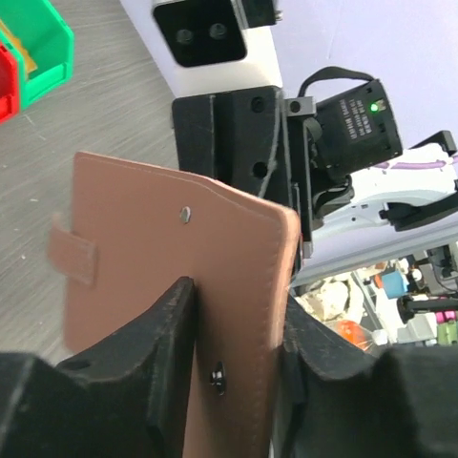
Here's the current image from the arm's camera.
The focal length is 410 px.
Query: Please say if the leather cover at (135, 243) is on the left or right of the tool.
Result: left
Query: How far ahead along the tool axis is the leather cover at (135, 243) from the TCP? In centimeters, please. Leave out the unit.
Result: 1.5
